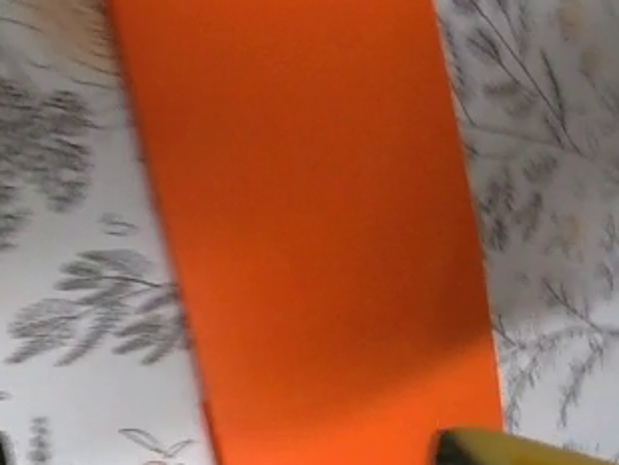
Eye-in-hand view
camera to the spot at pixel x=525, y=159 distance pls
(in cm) Approximately 24.5 cm.
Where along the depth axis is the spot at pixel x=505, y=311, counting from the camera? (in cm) Approximately 24.5 cm.
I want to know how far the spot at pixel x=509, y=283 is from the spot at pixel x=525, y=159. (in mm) Approximately 38 mm.
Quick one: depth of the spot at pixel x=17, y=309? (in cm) Approximately 14.2 cm.
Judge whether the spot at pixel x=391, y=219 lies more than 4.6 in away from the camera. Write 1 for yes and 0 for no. 1
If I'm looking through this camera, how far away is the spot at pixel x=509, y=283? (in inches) Approximately 9.6 in.
